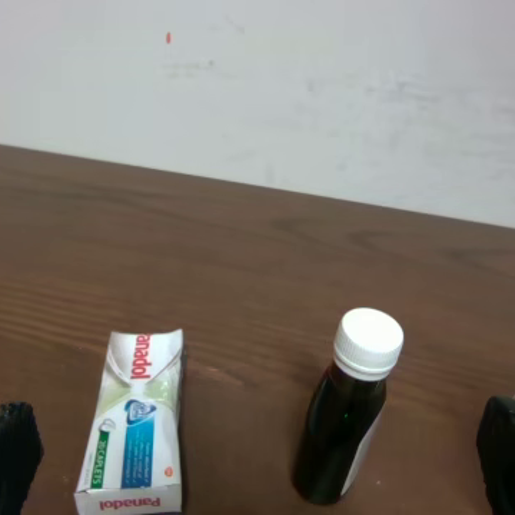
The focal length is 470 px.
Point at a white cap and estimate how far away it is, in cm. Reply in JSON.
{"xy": [369, 334], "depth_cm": 21.3}
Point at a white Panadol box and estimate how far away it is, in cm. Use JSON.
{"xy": [132, 464], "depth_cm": 23.3}
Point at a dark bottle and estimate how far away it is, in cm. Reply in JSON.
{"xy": [348, 401], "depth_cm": 22.0}
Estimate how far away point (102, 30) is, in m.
0.582
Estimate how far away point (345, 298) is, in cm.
43.6
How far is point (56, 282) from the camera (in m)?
0.409
